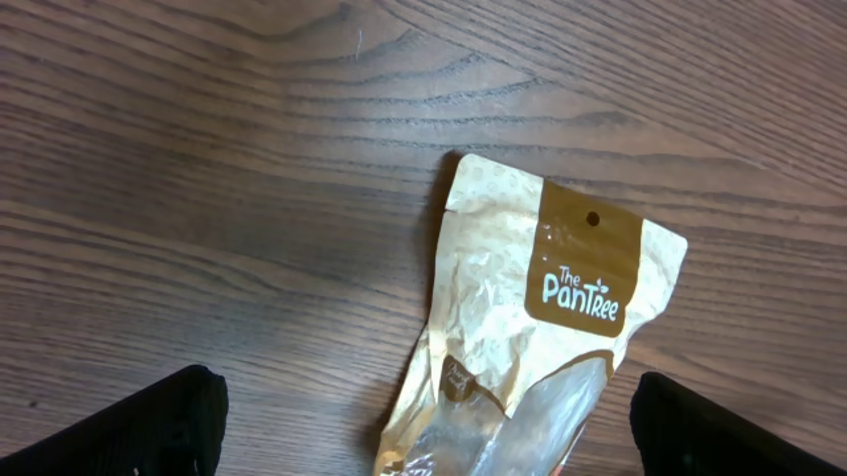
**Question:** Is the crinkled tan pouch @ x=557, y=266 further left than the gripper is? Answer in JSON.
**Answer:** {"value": false}

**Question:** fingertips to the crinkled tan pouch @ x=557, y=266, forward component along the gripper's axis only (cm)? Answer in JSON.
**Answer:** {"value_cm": 10.6}

